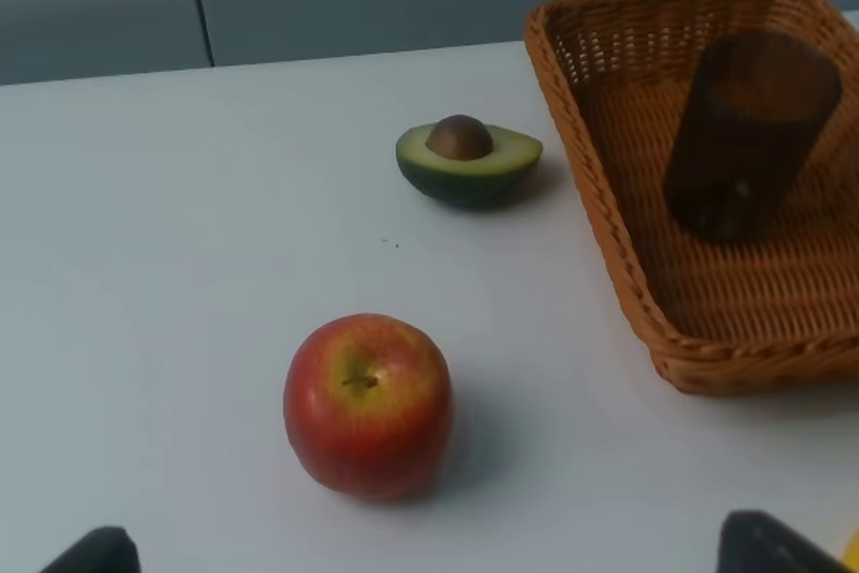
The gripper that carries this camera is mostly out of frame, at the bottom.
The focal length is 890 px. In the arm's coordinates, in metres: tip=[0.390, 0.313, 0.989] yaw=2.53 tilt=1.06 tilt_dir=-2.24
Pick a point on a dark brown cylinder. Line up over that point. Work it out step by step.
Dark brown cylinder: pixel (742, 132)
Spot straight below the gripper: below the image
Gap right in the image ≈ 0.180 m
Gap up in the image ≈ 0.288 m
Image right, in the arm's axes = (cos(yaw), sin(yaw)) = (cos(2.53), sin(2.53)) = (-0.819, 0.574)
Image up, in the arm's axes = (-sin(yaw), cos(yaw)) = (-0.574, -0.819)
Move = gap right × image right + gap up × image up = 0.180 × (-0.819, 0.574) + 0.288 × (-0.574, -0.819) = (-0.313, -0.133) m
New position = tip + move = (0.390, 0.313) + (-0.313, -0.133) = (0.077, 0.180) m
Length of the move = √((-0.313)² + (-0.133)²) = 0.340 m
Lined up before the move (within 0.02 m)? 0.340 ≥ 0.02, so no
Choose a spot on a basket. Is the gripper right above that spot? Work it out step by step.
Basket: pixel (623, 257)
Spot straight below the gripper: below the image
Gap right in the image ≈ 0.126 m
Gap up in the image ≈ 0.237 m
Image right, in the arm's axes = (cos(yaw), sin(yaw)) = (cos(2.53), sin(2.53)) = (-0.819, 0.574)
Image up, in the arm's axes = (-sin(yaw), cos(yaw)) = (-0.574, -0.819)
Move = gap right × image right + gap up × image up = 0.126 × (-0.819, 0.574) + 0.237 × (-0.574, -0.819) = (-0.239, -0.122) m
New position = tip + move = (0.390, 0.313) + (-0.239, -0.122) = (0.151, 0.191) m
Length of the move = √((-0.239)² + (-0.122)²) = 0.268 m
Lined up (within 0.02 m)? 0.268 ≥ 0.02, so no
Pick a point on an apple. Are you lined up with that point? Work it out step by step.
Apple: pixel (368, 402)
Spot straight below the gripper: below the image
Gap right in the image ≈ 0.006 m
Gap up in the image ≈ 0.155 m
Image right, in the arm's axes = (cos(yaw), sin(yaw)) = (cos(2.53), sin(2.53)) = (-0.819, 0.574)
Image up, in the arm's axes = (-sin(yaw), cos(yaw)) = (-0.574, -0.819)
Move = gap right × image right + gap up × image up = 0.006 × (-0.819, 0.574) + 0.155 × (-0.574, -0.819) = (-0.094, -0.124) m
New position = tip + move = (0.390, 0.313) + (-0.094, -0.124) = (0.296, 0.189) m
Length of the move = √((-0.094)² + (-0.124)²) = 0.156 m
Lined up (within 0.02 m)? 0.156 ≥ 0.02, so no
